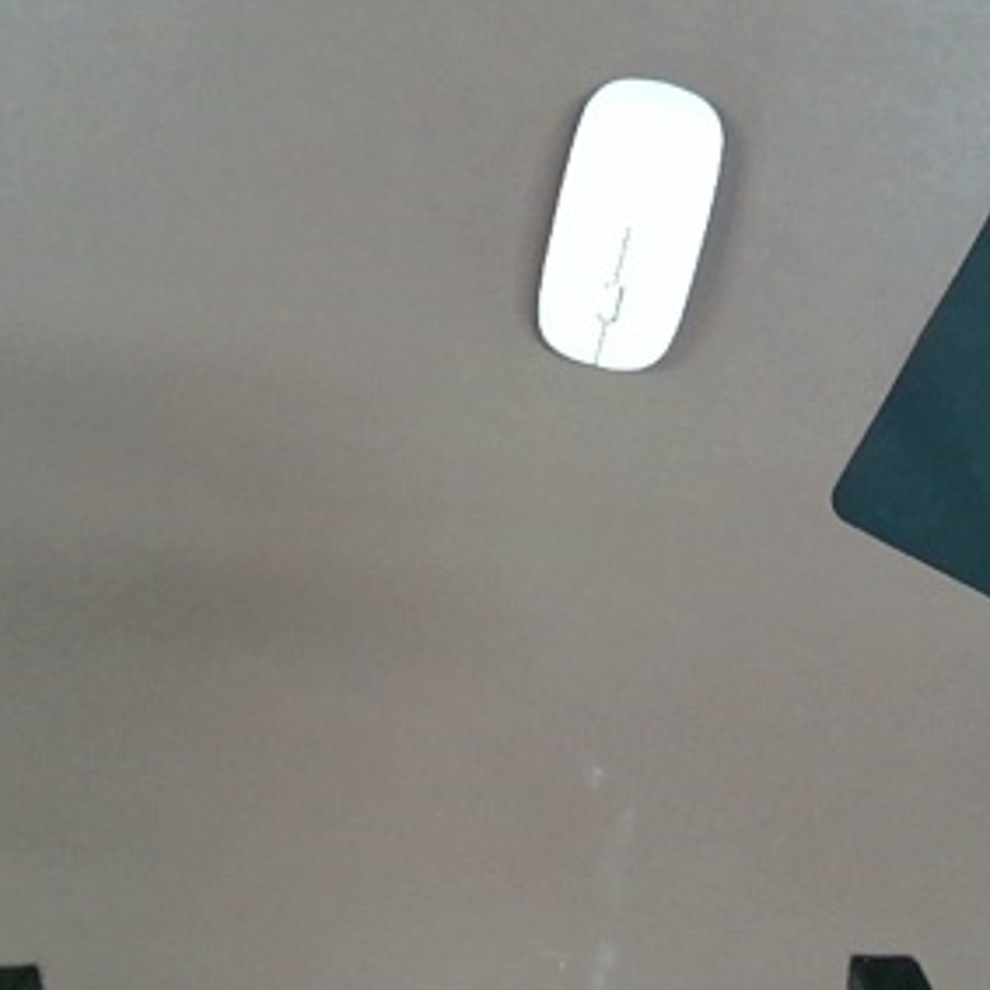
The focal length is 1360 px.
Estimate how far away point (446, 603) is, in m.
0.57
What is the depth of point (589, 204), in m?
0.53
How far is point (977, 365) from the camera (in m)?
0.55
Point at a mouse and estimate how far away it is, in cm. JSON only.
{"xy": [634, 211], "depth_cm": 52.4}
